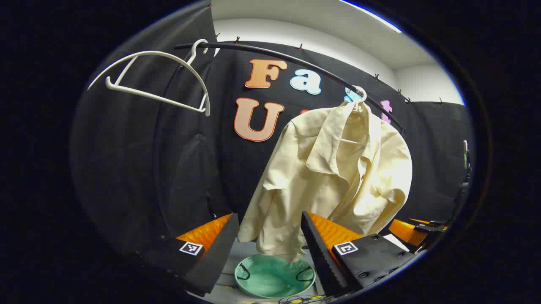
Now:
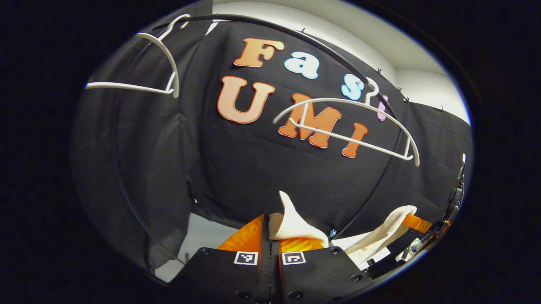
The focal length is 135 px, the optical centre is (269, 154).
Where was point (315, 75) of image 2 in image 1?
[318, 90]
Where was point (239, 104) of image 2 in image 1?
[253, 124]
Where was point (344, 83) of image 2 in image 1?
[346, 95]
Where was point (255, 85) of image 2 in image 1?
[266, 105]
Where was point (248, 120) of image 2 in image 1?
[263, 139]
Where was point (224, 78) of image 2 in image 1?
[237, 100]
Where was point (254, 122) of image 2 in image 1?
[268, 139]
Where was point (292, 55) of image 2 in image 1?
[296, 74]
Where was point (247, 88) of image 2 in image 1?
[260, 109]
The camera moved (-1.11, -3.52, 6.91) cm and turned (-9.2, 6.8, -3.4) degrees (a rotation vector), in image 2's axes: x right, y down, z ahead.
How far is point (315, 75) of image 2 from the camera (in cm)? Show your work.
Match in image 1: (318, 90)
Lens distortion: too large to triangulate
Estimated depth ~ 67.3 cm
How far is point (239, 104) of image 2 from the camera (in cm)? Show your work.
Match in image 1: (253, 124)
Lens distortion: too large to triangulate
Estimated depth ~ 71.0 cm
